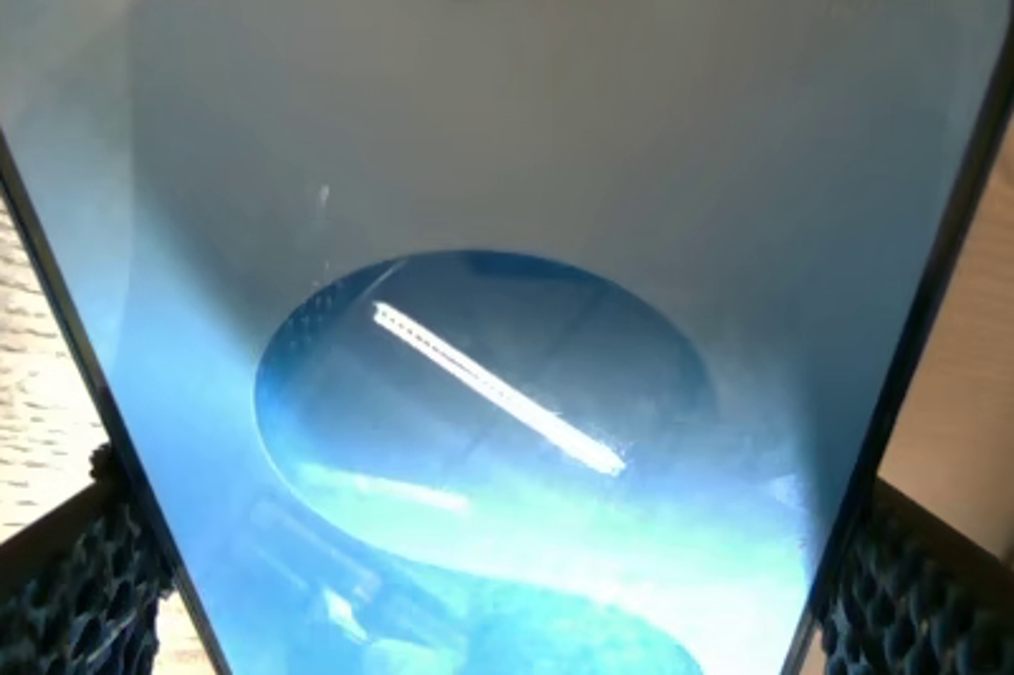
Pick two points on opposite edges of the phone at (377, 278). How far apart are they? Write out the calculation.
Physical size ≈ 7.1 cm
Edge pixels: (40, 283), (948, 270)
Size in pixels = √((948 - 40)² + (283 - 270)²) = 908 px
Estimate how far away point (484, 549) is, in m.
0.08
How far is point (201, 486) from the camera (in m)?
0.08
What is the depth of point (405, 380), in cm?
7.0
